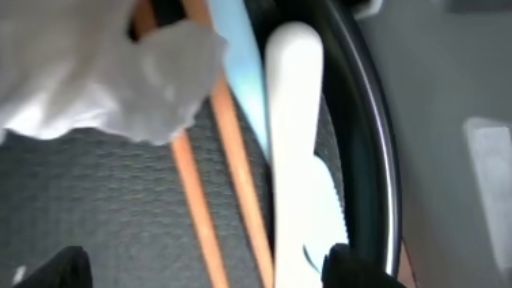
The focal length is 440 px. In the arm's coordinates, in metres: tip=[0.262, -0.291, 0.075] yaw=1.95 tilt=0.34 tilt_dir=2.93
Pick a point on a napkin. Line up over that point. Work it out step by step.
Napkin: pixel (76, 16)
Where the gripper would land: (166, 164)
Error right in the image ≈ -0.029 m
Error up in the image ≈ 0.055 m
Image right, in the arm's axes = (cos(yaw), sin(yaw)) = (cos(1.95), sin(1.95)) = (-0.370, 0.929)
Image up, in the arm's axes = (-sin(yaw), cos(yaw)) = (-0.929, -0.370)
Move = error right · image right + error up · image up = -0.029 · (-0.370, 0.929) + 0.055 · (-0.929, -0.370) = (-0.040, -0.047) m
Target = tip + move = (0.262, -0.291) + (-0.040, -0.047) = (0.222, -0.338) m
Distance to move = √((-0.040)² + (-0.047)²) = 0.062 m
Lined up before moving (within 0.02 m)? 0.062 ≥ 0.02, so no
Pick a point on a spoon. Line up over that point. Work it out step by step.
Spoon: pixel (294, 139)
Where the gripper would land: (166, 164)
Error right in the image ≈ 0.047 m
Error up in the image ≈ 0.012 m
Image right, in the arm's axes = (cos(yaw), sin(yaw)) = (cos(1.95), sin(1.95)) = (-0.370, 0.929)
Image up, in the arm's axes = (-sin(yaw), cos(yaw)) = (-0.929, -0.370)
Move = error right · image right + error up · image up = 0.047 · (-0.370, 0.929) + 0.012 · (-0.929, -0.370) = (-0.029, 0.039) m
Target = tip + move = (0.262, -0.291) + (-0.029, 0.039) = (0.233, -0.252) m
Distance to move = √((-0.029)² + 0.039²) = 0.049 m
Lined up before moving (within 0.02 m)? 0.049 ≥ 0.02, so no
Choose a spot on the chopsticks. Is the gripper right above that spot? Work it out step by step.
Chopsticks: pixel (193, 189)
Where the gripper would land: (166, 164)
Error right in the image ≈ 0.010 m
Error up in the image ≈ -0.009 m
Image right, in the arm's axes = (cos(yaw), sin(yaw)) = (cos(1.95), sin(1.95)) = (-0.370, 0.929)
Image up, in the arm's axes = (-sin(yaw), cos(yaw)) = (-0.929, -0.370)
Move = error right · image right + error up · image up = 0.010 · (-0.370, 0.929) + (-0.009) · (-0.929, -0.370) = (0.005, 0.013) m
Target = tip + move = (0.262, -0.291) + (0.005, 0.013) = (0.267, -0.278) m
Distance to move = √(0.005² + 0.013²) = 0.014 m
Lined up (within 0.02 m)? 0.014 < 0.02, so yes
